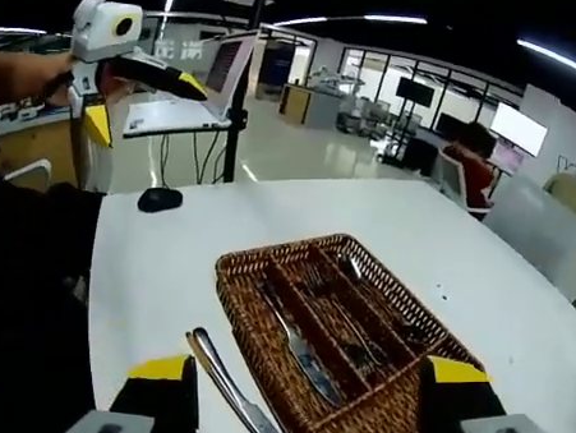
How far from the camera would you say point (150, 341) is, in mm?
286 mm

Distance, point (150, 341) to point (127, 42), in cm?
37.3 cm

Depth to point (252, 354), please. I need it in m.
0.286 m

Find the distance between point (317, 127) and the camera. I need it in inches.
208.4 in

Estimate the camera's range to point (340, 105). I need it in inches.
209.6 in

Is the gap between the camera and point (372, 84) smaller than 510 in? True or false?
true

